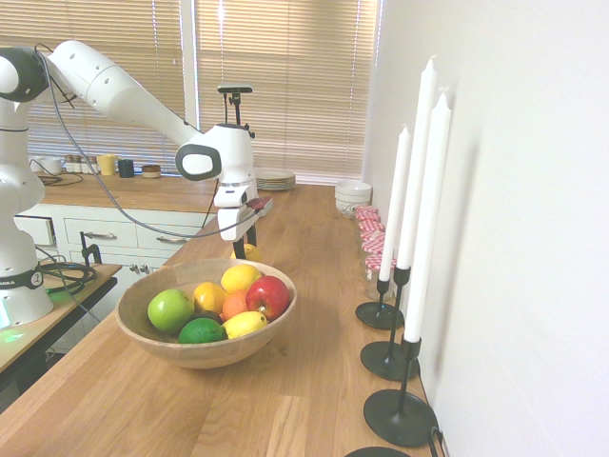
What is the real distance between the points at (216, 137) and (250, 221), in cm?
22.0
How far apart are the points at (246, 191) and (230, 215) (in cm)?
7.2
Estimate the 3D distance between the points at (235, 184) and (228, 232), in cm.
11.4
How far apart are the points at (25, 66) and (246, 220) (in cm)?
54.0
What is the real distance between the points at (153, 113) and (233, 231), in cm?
35.3
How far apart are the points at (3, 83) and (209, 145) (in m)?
0.41
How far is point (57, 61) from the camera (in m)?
0.78
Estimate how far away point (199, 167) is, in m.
0.84
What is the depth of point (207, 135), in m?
0.84
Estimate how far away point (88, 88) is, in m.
0.79
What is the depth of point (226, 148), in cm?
83.5
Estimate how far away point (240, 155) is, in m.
0.84
